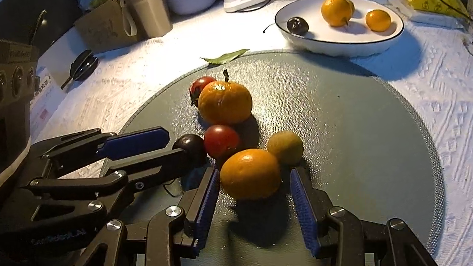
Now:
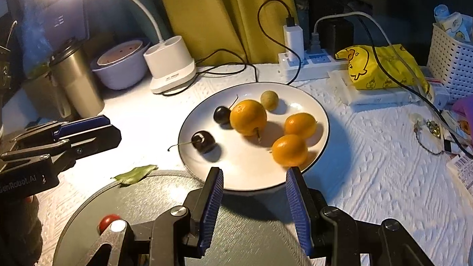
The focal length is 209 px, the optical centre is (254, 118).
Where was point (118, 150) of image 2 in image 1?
[200, 48]
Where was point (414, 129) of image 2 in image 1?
[463, 43]
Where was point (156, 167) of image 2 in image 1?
[248, 50]
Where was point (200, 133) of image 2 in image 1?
[296, 18]
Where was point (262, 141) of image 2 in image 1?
[348, 31]
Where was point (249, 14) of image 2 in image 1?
out of view
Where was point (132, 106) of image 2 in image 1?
[206, 22]
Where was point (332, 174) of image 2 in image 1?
[410, 55]
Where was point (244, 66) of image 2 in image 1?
out of view
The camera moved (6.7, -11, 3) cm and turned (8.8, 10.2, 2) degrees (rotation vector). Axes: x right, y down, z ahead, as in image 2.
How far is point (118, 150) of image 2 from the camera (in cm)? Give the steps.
In image 1: (200, 48)
Lens distortion: too large to triangulate
Estimated depth ≈ 27.2 cm
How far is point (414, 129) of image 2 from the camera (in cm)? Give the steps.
In image 1: (463, 43)
Lens distortion: too large to triangulate
Estimated depth ≈ 22.0 cm
